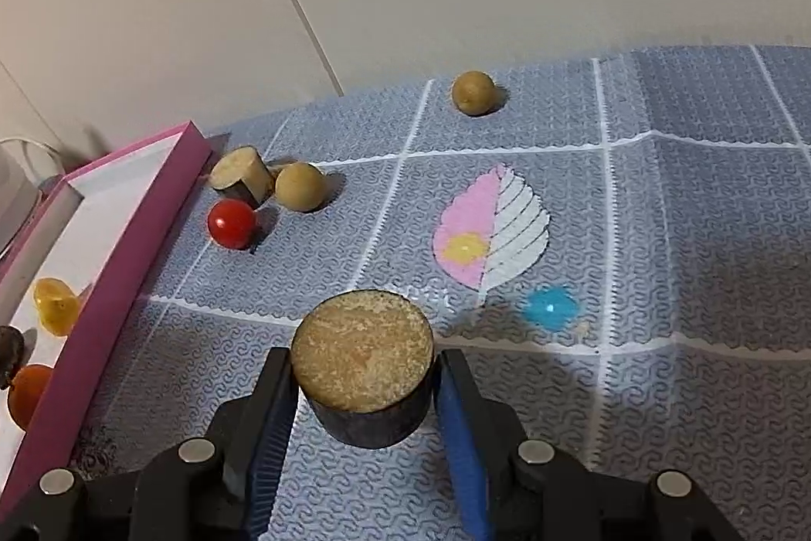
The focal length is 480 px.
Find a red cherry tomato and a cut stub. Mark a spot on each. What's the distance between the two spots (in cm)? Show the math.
Red cherry tomato: at (230, 222), depth ≈ 24.1 cm
Cut stub: at (364, 351), depth ≈ 11.4 cm
Gap across the image ≈ 7.8 cm
Depth gap = 24.1 − 11.4 = 12.7 cm
Distance = √(gap across the image² + depth gap²) = √(7.8² + 12.7²) = 14.9 cm
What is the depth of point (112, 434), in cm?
19.4
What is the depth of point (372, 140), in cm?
27.6
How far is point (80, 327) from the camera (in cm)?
21.8
